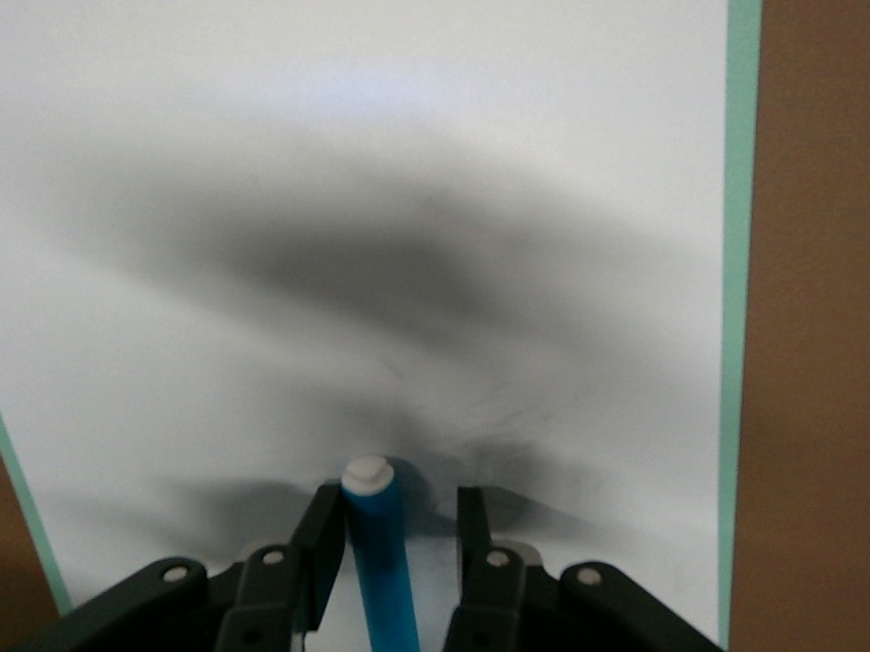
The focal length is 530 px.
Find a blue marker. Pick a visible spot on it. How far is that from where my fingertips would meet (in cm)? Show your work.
Where the fingertips would meet: at (403, 519), depth: about 16.4 cm
Blue marker: at (370, 485), depth: about 14.8 cm
Forward = object depth - fingertip depth = 14.8 - 16.4 = -1.6 cm
Right of the fingertips: about -0.8 cm
Down from the fingertips: about -1.5 cm
Total distance = sqrt(forward^2 + right^2 + down^2) = sqrt((-1.6)^2 + (-0.8)^2 + (-1.5)^2) = 2.3 cm
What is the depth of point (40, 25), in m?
0.127
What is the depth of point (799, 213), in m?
0.146
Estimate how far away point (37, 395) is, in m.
0.151
